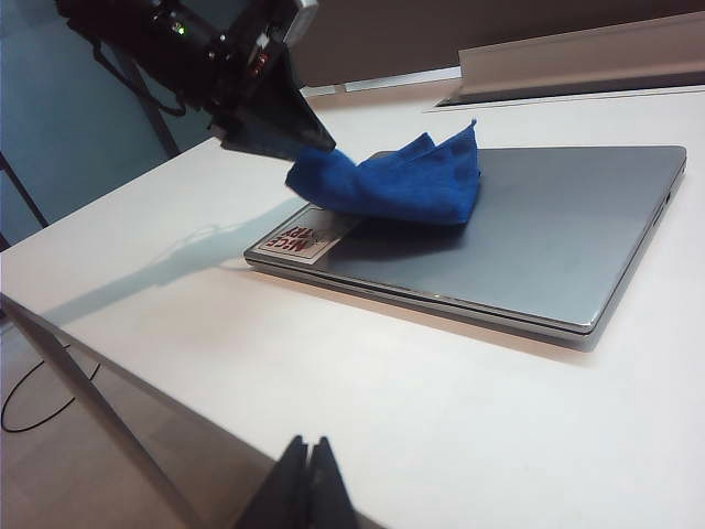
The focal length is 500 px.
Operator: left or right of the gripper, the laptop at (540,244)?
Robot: right
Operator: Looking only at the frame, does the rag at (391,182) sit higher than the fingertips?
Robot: yes
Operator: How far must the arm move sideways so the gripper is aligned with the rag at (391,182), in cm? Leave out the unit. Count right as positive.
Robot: 3.2
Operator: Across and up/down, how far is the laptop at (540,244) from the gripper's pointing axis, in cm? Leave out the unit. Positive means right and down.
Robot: (13.1, 9.1)
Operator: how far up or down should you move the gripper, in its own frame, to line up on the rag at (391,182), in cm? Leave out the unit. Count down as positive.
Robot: 9.9
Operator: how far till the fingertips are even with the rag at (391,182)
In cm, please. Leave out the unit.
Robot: 37.7
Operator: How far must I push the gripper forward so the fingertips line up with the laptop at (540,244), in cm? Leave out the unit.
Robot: 24.7
